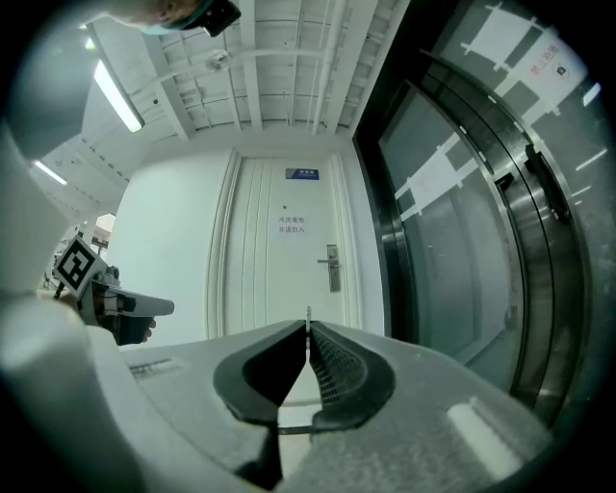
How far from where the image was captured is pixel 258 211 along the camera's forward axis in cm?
103.1

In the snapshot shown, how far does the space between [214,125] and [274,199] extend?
4.314 ft

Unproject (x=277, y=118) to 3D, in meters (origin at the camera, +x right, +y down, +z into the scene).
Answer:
(-0.342, -1.380, 1.277)

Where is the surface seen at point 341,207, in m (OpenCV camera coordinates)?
(0.246, -0.283, 1.070)

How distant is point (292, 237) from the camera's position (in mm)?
1010

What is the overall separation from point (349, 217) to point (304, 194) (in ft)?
1.286

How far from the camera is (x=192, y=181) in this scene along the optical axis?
98.6 centimetres

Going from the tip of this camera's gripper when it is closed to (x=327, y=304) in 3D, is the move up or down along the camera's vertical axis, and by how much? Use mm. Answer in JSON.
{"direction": "down", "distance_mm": 348}

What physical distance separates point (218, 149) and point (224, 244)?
968 mm

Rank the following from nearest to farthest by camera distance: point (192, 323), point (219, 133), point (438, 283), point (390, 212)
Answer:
1. point (438, 283)
2. point (192, 323)
3. point (390, 212)
4. point (219, 133)

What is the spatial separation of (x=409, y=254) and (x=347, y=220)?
49.5 cm

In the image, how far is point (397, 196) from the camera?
3.141ft

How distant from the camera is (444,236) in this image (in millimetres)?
585

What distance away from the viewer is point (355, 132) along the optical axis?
1270 mm

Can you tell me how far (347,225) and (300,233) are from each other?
0.347 m

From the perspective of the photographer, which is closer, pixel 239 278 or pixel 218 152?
pixel 239 278

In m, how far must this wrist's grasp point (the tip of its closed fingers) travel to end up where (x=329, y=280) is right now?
0.890

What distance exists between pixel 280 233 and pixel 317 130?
1.173 m

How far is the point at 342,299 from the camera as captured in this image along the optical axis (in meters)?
0.938

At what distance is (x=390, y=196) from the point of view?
1014mm

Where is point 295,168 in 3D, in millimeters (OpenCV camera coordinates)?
(-112, -665, 1169)

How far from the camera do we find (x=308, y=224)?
104.8cm

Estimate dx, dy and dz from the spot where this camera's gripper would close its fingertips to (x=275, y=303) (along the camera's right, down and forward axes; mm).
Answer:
(-207, 330, 781)

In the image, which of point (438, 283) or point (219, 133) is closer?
point (438, 283)

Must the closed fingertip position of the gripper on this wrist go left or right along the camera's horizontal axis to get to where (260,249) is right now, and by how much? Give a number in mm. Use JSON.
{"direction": "left", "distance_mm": 325}

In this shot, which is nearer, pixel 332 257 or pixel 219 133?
pixel 332 257

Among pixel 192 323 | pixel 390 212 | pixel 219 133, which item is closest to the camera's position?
pixel 192 323
